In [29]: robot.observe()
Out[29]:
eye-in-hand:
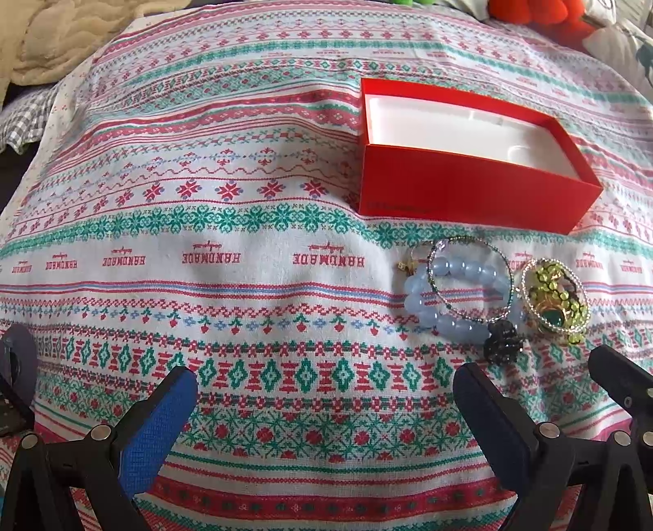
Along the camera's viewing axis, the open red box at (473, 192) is 166 millimetres out.
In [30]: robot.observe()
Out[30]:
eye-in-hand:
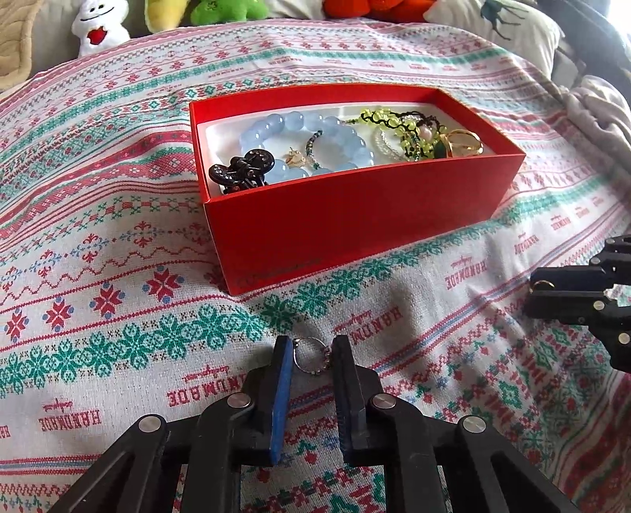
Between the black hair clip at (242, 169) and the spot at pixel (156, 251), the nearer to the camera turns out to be the black hair clip at (242, 169).
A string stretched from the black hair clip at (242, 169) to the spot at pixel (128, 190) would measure 96 millimetres.
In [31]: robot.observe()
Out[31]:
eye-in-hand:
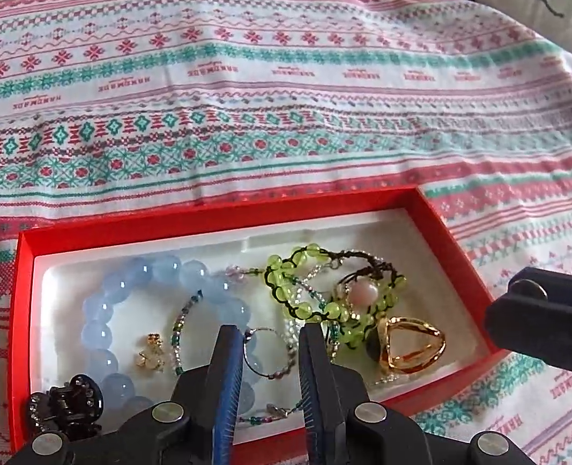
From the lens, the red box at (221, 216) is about 159 millimetres away.
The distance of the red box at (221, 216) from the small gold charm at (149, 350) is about 61 millimetres.
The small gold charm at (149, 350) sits 133 millimetres from the camera.
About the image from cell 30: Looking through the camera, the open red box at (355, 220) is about 121 millimetres away.
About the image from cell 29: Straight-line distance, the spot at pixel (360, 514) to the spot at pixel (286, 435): 54 millimetres.
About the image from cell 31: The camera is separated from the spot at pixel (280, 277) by 148 millimetres.
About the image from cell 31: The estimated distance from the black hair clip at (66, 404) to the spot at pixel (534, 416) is 218 millimetres.
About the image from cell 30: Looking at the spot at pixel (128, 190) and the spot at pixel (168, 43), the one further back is the spot at pixel (168, 43).
